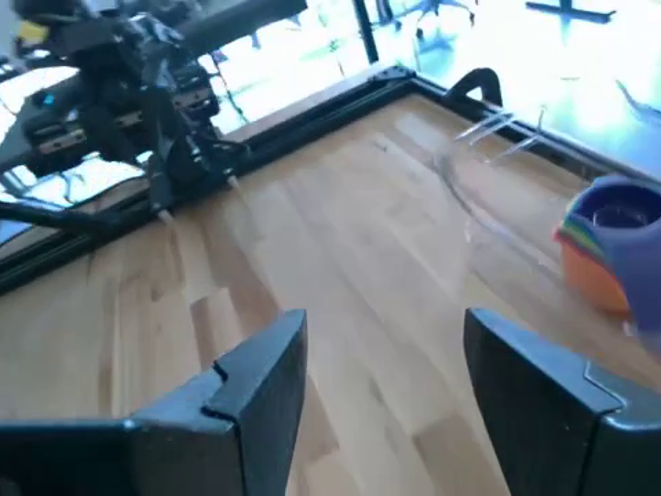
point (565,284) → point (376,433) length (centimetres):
18.9
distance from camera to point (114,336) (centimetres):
48.6
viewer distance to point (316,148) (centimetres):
66.0
